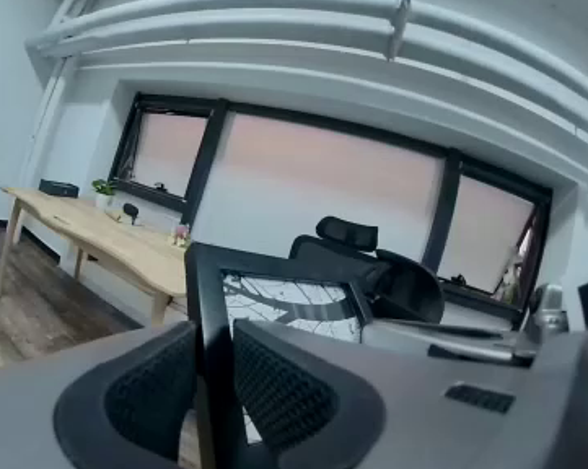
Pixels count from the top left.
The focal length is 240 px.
Looking at this photo, is point x=263, y=119 or point x=215, y=38 farther from where the picture was taken?
Point x=263, y=119.
Give me the depth of point x=65, y=197. I need it in centimetres. A rough figure will do.
Around 111 cm.
Does point x=287, y=336 or point x=313, y=305 sit farther from the camera?
Point x=313, y=305.
Between point x=245, y=0 and point x=285, y=272, which is further from where the shot was taken?
Point x=245, y=0.
In the actual world, point x=313, y=305 is how far from point x=65, y=197, in centimetres? A rough figure will do.
Around 175 cm.
